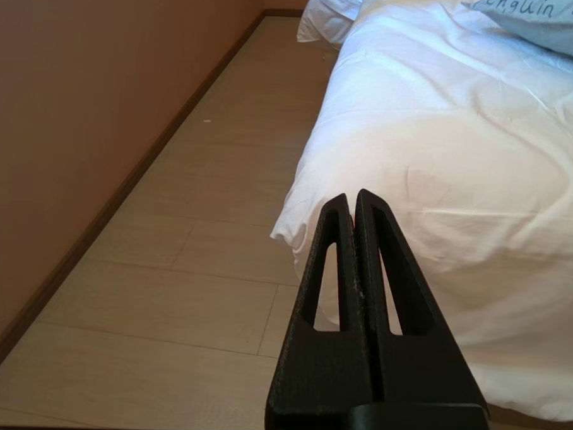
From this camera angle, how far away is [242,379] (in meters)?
0.877

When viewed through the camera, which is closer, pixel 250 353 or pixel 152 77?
pixel 250 353

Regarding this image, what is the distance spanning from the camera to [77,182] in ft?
3.812

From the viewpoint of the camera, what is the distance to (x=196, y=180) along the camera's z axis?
1394mm

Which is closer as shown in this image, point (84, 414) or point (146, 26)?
point (84, 414)

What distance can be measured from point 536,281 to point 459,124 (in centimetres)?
19.9

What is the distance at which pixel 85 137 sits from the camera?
1.178 m

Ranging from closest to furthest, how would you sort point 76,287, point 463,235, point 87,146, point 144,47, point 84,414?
point 463,235 → point 84,414 → point 76,287 → point 87,146 → point 144,47

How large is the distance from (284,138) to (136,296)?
0.775m

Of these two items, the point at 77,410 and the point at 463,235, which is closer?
the point at 463,235

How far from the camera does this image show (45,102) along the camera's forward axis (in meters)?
1.041

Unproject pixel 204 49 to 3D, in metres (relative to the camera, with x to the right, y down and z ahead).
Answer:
(-0.352, -0.718, 1.830)

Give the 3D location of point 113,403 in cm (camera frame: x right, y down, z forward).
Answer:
(-35.9, 39.1, 86.9)

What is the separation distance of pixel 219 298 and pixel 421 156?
718 millimetres

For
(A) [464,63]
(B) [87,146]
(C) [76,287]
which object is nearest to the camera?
(A) [464,63]

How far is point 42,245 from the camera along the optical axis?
1.059m

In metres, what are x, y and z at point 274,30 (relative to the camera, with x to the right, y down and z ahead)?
(-0.062, -1.032, 2.335)

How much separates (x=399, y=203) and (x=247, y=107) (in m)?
1.387

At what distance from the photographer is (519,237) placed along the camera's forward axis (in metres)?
0.406

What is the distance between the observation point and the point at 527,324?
1.500 ft

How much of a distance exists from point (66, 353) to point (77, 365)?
0.046 metres

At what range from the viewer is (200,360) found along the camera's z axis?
920 millimetres

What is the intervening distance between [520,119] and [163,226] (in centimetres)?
101.0
